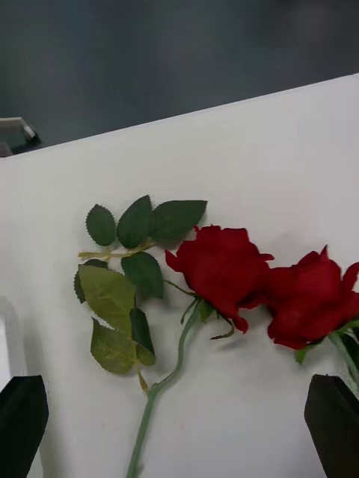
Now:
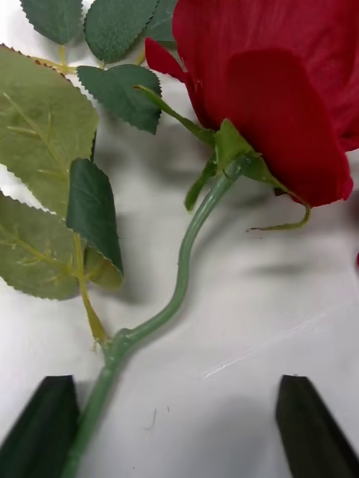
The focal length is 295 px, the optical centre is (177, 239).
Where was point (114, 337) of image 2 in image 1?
[151, 388]
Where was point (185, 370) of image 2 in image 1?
[185, 399]
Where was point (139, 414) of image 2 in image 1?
[167, 422]
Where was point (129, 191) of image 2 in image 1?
[149, 315]
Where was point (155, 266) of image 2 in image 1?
[166, 351]
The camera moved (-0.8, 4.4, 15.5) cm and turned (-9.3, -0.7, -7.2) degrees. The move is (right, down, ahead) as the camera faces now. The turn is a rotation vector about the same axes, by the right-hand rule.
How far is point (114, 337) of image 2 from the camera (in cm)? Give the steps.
Match in image 1: (151, 388)
Lens distortion: small
Corrected for the turn = (151, 388) rotated by (9.3, 0.7, 7.2) degrees = (142, 328)
Disparity in x = 142 − 114 = 28 px
Pixels from centre = 142 − 177 = -35 px
Depth = (focal length × move right − pixels from centre × move ahead) ÷ disparity = (295 × (-0.8) − (-35) × 15.5) ÷ 28 = (-236 − (-542.5)) ÷ 28 = 306.5 ÷ 28 = 10.9 cm
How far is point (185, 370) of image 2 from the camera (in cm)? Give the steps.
Match in image 1: (185, 399)
Lens distortion: small
Corrected for the turn = (185, 399) rotated by (9.3, 0.7, 7.2) degrees = (172, 342)
Disparity in y = 342 − 370 = -28 px
Pixels from centre = 342 − 239 = 103 px
Depth = (focal length × move down − pixels from centre × move ahead) ÷ disparity = (295 × 4.4 − 103 × 15.5) ÷ (-28) = (1298 − 1596.5) ÷ (-28) = -298.5 ÷ (-28) = 10.7 cm
